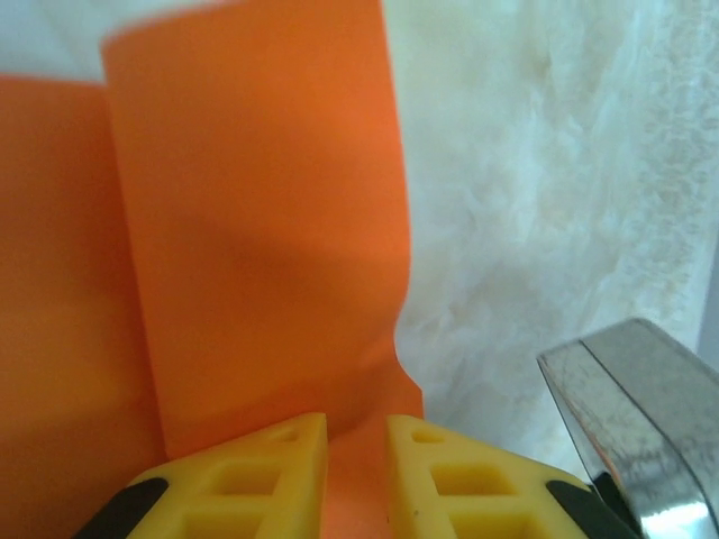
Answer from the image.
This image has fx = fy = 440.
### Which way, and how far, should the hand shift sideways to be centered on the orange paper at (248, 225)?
1.9 centimeters to the left

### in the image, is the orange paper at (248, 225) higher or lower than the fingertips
higher

